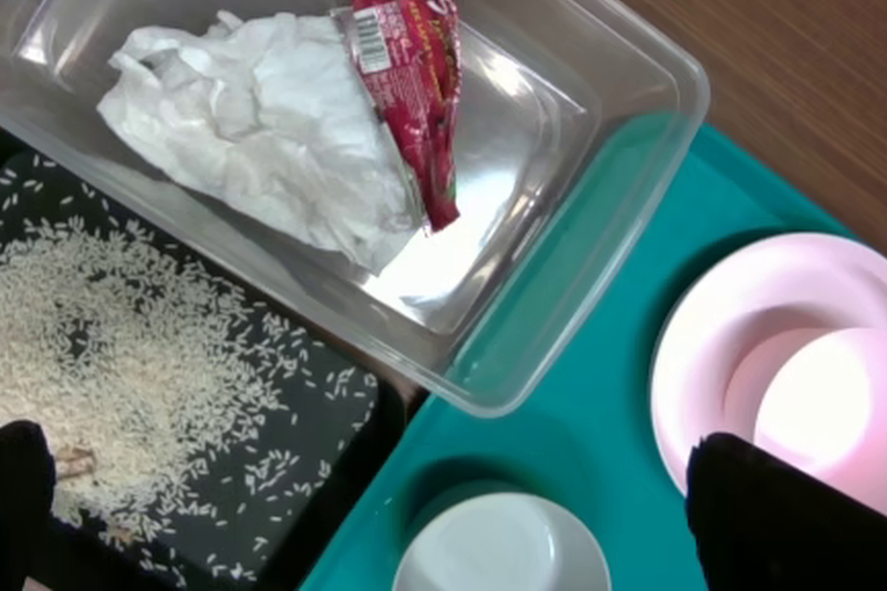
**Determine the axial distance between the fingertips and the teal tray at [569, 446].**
23 centimetres.

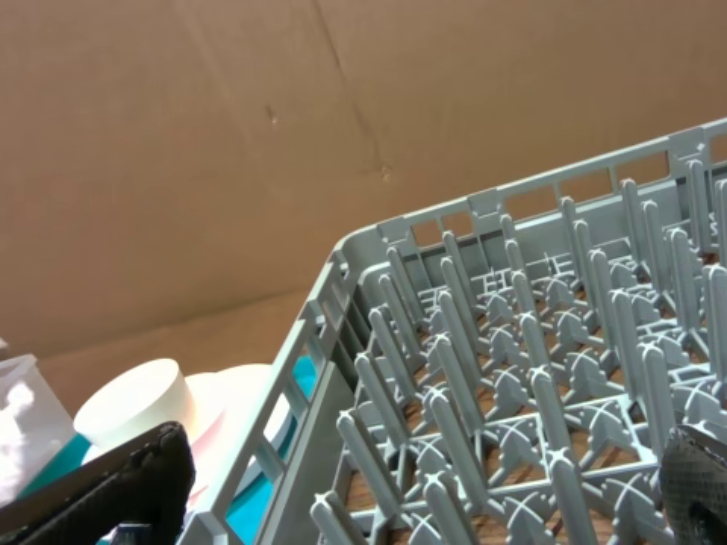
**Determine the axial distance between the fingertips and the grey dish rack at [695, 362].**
20 centimetres.

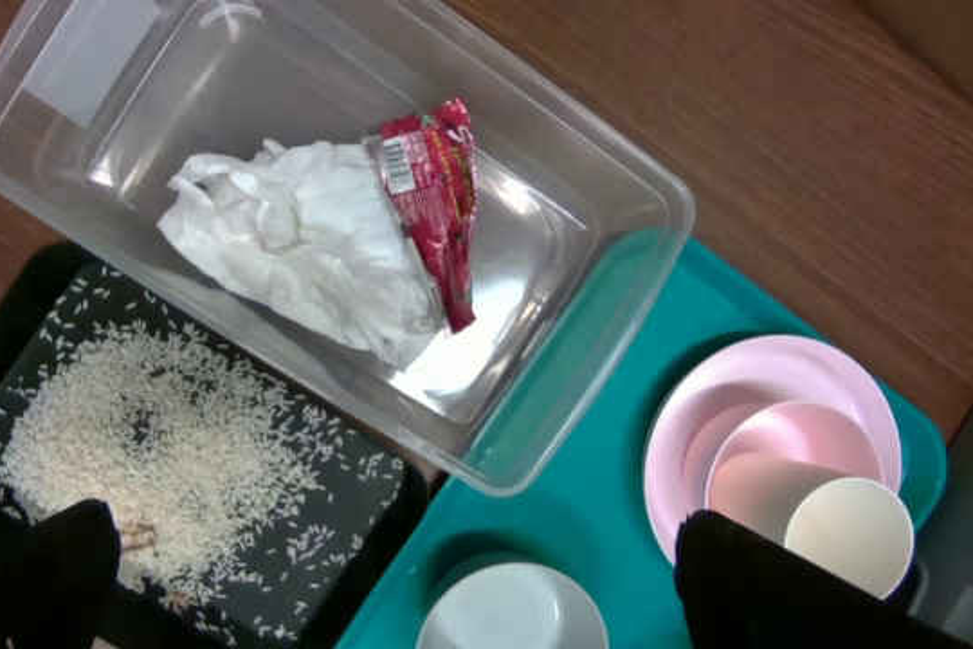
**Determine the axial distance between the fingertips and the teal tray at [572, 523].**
23 centimetres.

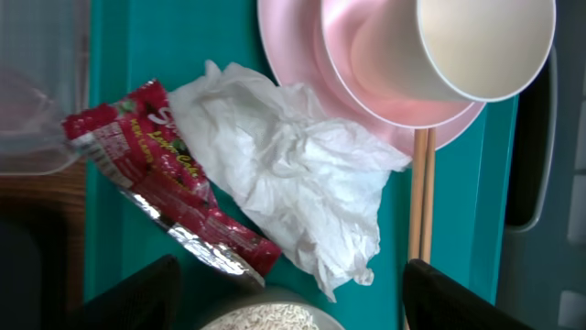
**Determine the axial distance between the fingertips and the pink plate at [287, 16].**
14 centimetres.

